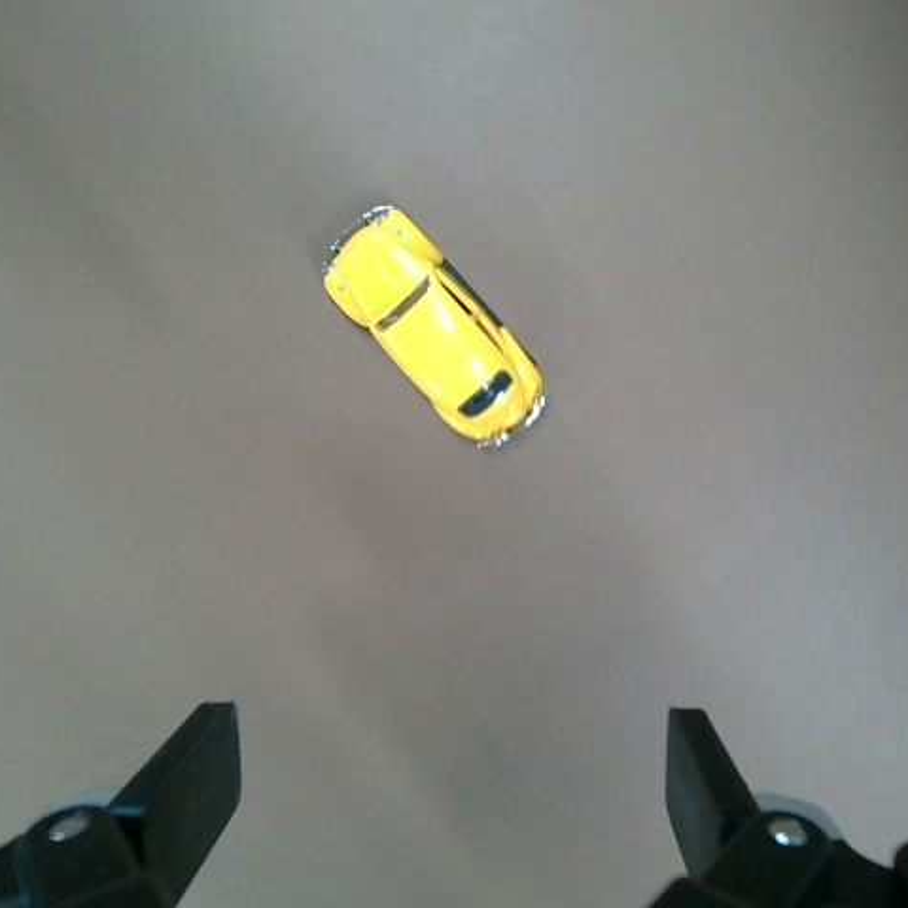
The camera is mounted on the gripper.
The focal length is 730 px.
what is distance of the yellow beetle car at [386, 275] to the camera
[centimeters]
29.3 cm.
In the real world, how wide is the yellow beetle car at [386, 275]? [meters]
0.043 m.
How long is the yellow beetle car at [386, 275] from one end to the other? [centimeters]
11.2 cm.
